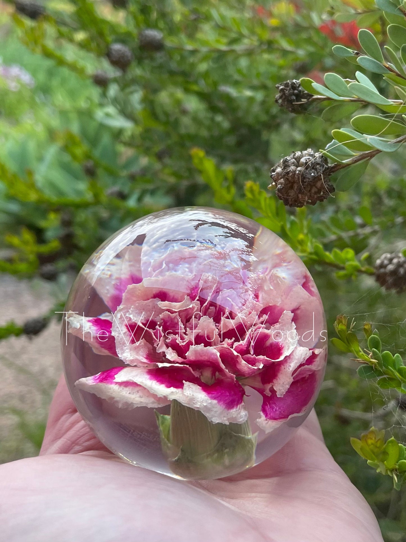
Input: Let me know the depth of the spot at pixel (x=222, y=257). Report lengths in cm.
Output: It's 23.8 cm away.
Input: Based on this photo, what's the distance between the carnation petal @ (x=193, y=390) and the resin sphere @ (x=194, y=343)? Report lengths in cm.
Output: Looks like 1.4 cm.
Input: I want to know how far the resin sphere is from the camera. Report lengths in cm.
Output: 22.2 cm or so.
